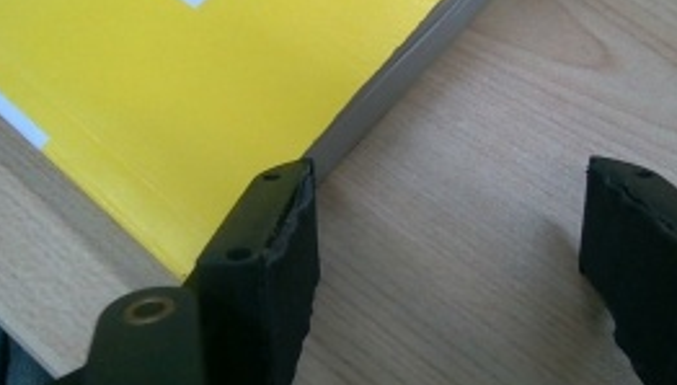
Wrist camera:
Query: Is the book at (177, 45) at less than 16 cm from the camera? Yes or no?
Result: Yes.
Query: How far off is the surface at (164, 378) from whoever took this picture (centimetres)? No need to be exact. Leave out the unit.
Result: 5
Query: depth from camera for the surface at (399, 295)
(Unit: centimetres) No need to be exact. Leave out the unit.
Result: 11
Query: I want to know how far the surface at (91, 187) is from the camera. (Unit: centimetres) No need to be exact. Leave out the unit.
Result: 11
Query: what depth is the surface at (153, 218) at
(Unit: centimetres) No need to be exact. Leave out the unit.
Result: 10
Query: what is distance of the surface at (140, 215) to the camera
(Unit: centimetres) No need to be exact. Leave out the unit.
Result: 10
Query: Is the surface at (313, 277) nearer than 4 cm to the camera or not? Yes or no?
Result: No.
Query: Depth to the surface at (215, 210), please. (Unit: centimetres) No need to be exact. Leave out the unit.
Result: 9
